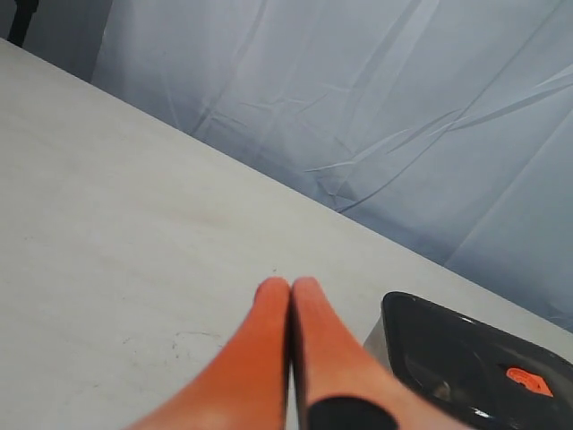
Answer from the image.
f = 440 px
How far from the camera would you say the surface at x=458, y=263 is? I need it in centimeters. Around 80.4 centimeters.
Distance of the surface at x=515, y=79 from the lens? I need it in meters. Roughly 0.663 meters from the viewpoint.
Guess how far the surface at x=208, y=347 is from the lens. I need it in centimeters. It's 35.7 centimeters away.
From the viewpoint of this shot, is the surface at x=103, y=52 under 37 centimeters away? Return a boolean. false
